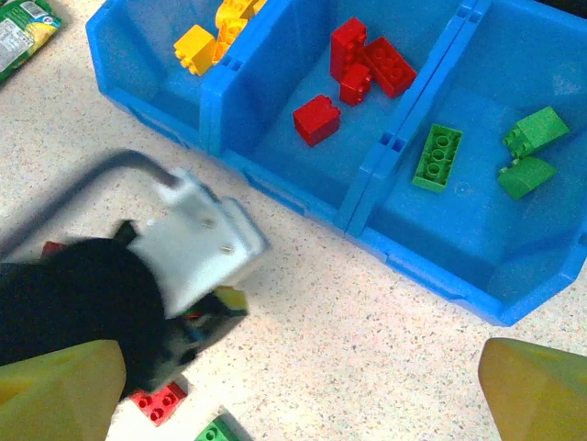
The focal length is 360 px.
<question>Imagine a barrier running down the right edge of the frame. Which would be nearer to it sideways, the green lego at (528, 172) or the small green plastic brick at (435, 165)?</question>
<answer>The green lego.</answer>
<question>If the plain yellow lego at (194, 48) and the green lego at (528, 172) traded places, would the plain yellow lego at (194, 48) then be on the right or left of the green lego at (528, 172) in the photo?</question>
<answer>Right.</answer>
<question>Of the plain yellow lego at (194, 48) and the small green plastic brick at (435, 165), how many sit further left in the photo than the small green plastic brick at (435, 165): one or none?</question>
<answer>One.</answer>
